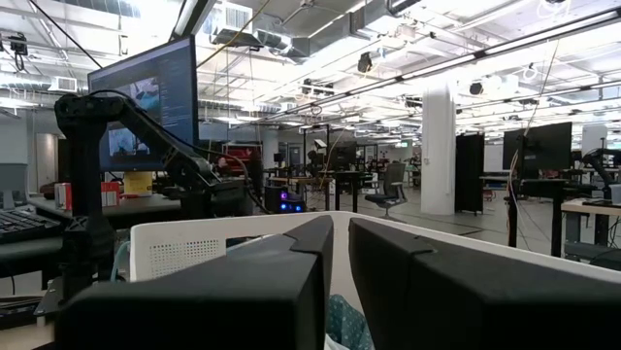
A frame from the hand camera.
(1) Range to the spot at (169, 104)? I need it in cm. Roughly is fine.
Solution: 105 cm
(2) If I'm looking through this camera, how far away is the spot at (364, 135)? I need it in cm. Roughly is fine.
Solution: 610 cm
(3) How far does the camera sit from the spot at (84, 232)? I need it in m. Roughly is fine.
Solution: 0.59 m
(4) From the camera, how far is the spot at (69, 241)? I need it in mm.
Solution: 590 mm
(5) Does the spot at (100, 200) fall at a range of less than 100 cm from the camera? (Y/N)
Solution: Y
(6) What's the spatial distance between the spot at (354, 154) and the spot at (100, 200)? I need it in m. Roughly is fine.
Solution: 4.73 m
